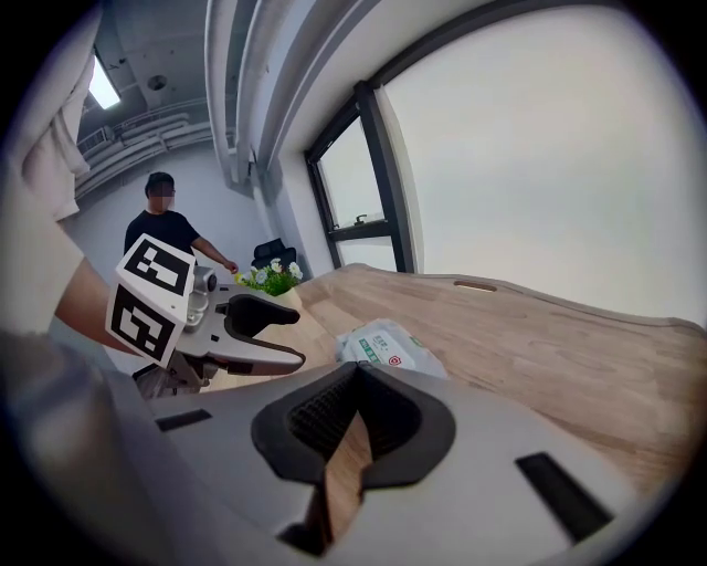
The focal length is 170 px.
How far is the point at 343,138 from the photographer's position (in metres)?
0.998

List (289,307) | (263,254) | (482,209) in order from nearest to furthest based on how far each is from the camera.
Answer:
(289,307) → (482,209) → (263,254)

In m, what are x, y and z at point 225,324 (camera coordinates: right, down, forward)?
(-0.130, 0.042, 0.134)

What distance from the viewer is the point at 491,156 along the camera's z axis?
46.2 cm

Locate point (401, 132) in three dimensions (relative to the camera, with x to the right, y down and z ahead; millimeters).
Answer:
(227, -803, 704)

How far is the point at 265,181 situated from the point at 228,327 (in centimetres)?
234.8

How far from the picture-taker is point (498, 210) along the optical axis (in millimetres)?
537

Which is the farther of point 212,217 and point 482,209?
point 212,217

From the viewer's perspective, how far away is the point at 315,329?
0.401 m

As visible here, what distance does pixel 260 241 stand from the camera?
6.781ft

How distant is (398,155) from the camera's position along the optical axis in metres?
0.777

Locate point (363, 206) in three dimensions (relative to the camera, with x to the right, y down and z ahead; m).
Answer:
(0.036, -0.566, 1.188)

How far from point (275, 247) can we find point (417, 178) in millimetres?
1476

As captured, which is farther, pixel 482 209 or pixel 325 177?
pixel 325 177

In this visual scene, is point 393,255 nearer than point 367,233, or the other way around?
point 393,255

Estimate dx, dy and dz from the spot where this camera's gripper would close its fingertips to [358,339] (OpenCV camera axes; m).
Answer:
(0.006, 0.042, 0.157)

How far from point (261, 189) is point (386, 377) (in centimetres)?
240.8

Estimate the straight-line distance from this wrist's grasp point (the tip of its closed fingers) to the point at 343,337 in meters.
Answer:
0.188

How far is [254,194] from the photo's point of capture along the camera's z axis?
174.7 centimetres

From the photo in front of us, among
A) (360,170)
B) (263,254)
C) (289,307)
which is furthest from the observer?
(263,254)

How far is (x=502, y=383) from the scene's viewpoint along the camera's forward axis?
0.527ft

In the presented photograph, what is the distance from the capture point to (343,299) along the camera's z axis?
543 millimetres

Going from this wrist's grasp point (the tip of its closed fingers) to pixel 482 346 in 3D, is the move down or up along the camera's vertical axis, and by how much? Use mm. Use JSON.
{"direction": "down", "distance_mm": 54}

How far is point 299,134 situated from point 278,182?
0.618 metres

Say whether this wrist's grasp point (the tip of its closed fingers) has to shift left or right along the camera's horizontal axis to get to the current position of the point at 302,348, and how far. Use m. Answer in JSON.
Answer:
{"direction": "left", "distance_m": 0.118}

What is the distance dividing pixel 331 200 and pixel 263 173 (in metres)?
1.142

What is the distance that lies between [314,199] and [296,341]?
1.526 metres
